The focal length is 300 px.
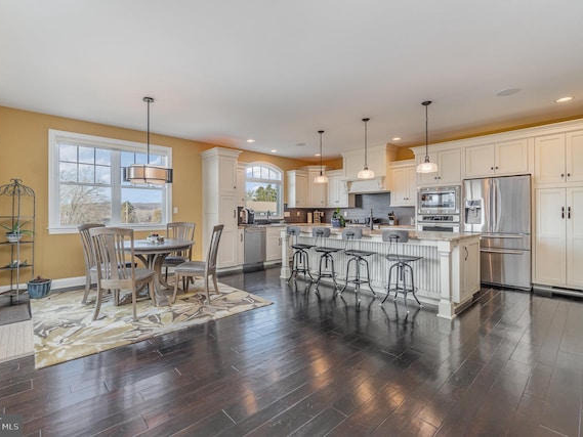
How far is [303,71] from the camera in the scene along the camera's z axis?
3174 millimetres

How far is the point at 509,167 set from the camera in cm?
489

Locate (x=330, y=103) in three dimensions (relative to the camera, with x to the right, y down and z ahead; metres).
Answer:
(0.53, -1.59, 4.14)

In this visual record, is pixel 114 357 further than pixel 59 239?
No

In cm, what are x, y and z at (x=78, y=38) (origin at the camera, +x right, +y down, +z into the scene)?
(-186, -158, 252)

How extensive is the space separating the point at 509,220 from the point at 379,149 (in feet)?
9.19

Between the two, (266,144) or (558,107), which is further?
(266,144)

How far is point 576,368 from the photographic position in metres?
2.36

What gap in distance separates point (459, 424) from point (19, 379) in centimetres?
293

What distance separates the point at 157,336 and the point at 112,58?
2761 millimetres

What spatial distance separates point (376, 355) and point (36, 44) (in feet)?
13.4

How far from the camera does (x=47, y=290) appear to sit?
4.07 metres

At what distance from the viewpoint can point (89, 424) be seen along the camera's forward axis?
164 cm

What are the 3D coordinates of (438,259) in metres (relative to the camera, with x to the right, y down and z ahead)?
(1.86, 0.52, 3.87)

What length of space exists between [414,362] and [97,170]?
5.36 meters

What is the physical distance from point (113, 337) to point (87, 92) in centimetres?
299

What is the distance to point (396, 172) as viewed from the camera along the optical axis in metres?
6.59

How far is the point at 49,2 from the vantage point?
2.09 m

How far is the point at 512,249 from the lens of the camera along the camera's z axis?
4.79 meters

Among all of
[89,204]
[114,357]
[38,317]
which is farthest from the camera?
[89,204]

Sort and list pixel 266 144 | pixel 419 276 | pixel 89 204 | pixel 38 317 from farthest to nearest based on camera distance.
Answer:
pixel 266 144 → pixel 89 204 → pixel 419 276 → pixel 38 317

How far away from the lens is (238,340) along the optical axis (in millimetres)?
2774

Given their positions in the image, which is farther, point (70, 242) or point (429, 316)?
point (70, 242)
